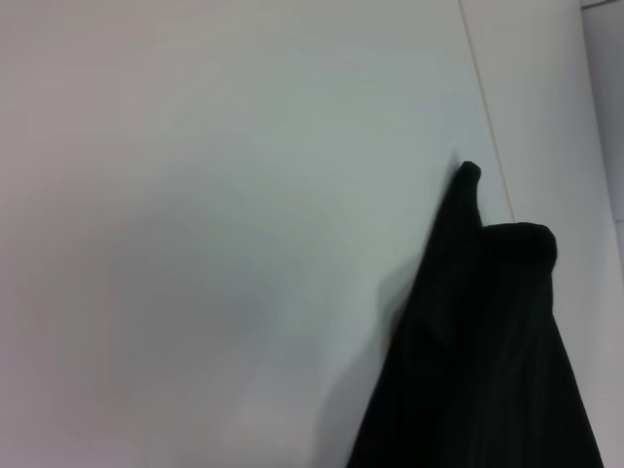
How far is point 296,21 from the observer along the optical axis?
19.5cm

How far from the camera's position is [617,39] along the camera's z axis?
0.82 meters

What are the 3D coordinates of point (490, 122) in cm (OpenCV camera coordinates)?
(12.1, -7.6, 39.0)

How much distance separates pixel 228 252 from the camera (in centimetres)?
15.7

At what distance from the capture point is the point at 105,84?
0.13 meters

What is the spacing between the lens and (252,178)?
168 millimetres

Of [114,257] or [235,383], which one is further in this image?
[235,383]

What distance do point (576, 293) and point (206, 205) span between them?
0.57 m

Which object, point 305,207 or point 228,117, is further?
point 305,207

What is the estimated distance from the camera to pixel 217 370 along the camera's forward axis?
15.0 centimetres

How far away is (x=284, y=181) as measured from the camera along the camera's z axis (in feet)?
0.60

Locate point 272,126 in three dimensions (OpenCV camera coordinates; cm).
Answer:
(-1.0, -3.4, 17.9)

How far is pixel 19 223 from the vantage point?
0.353 feet

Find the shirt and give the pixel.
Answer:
(487, 362)

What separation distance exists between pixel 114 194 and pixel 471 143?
0.27 m

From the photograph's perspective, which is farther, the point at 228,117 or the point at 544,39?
the point at 544,39

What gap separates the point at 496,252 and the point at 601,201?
2.154 feet

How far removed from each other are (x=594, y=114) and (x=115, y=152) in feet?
2.93
